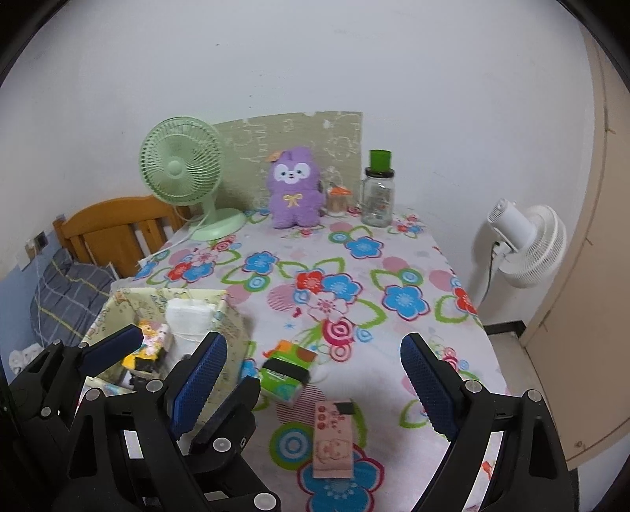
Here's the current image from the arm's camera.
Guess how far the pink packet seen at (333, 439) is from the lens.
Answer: 20.6 cm
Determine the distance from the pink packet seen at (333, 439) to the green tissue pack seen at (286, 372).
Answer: 9.5 cm
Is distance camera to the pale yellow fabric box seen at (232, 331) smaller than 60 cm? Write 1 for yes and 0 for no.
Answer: 1
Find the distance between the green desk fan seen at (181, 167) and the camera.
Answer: 43.3 cm
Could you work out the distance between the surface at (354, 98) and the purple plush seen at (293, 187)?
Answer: 30.4 cm
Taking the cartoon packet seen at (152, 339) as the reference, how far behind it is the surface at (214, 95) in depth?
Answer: 26.6 cm
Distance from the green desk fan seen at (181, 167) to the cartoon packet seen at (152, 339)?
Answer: 36.5 cm
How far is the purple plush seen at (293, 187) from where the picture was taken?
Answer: 57.0 cm
